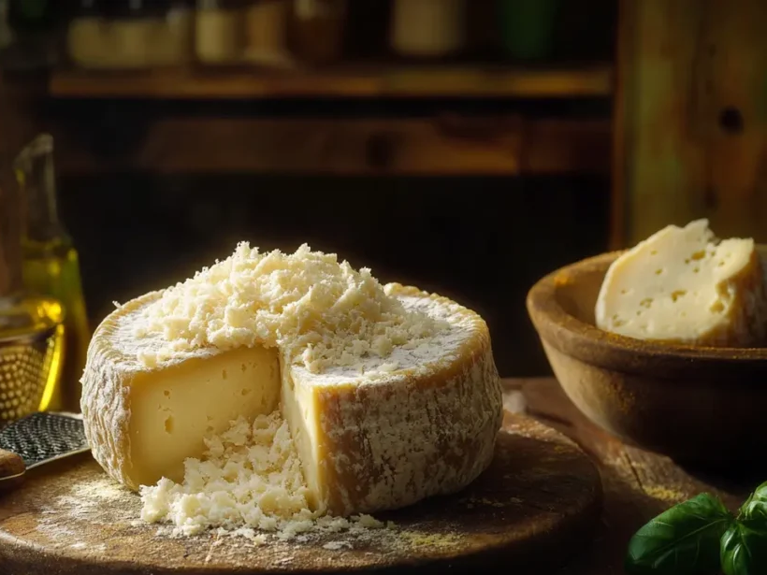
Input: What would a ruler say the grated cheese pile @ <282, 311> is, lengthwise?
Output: About 5.7 in
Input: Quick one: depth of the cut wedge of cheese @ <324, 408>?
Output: About 37.1 in
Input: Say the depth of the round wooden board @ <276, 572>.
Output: About 35.1 in
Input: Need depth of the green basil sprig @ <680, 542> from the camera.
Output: About 35.7 in
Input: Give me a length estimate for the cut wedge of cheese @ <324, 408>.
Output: About 8.1 in
